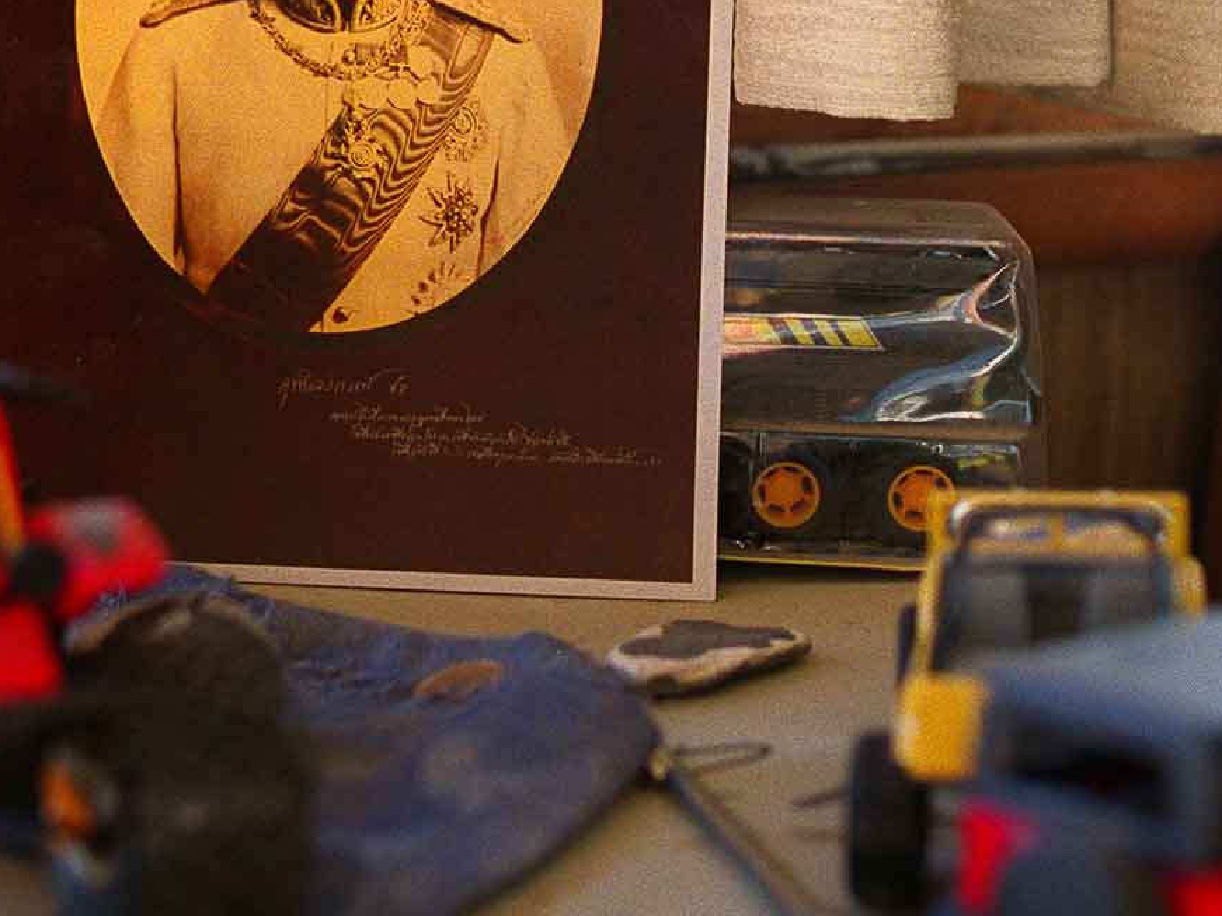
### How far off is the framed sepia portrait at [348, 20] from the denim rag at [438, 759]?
Approximately 23 centimeters.

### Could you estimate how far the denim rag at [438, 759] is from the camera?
Approximately 88 centimeters.

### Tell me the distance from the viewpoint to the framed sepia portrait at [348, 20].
Approximately 102 centimeters.

